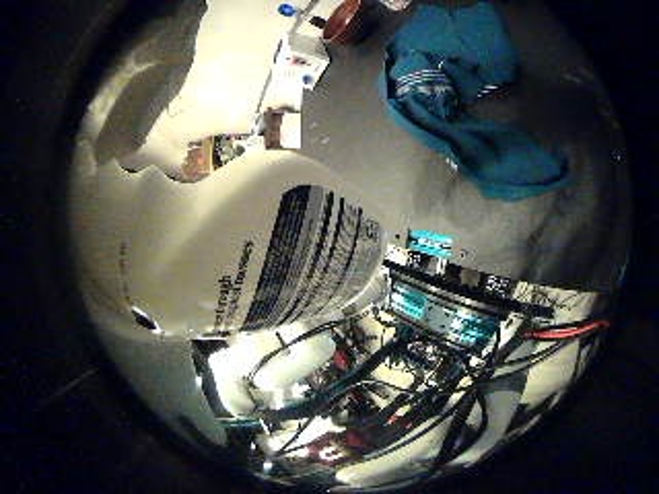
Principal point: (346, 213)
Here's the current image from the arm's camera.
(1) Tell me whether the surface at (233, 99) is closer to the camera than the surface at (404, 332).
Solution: No.
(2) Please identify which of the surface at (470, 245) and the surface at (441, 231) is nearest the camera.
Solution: The surface at (470, 245).
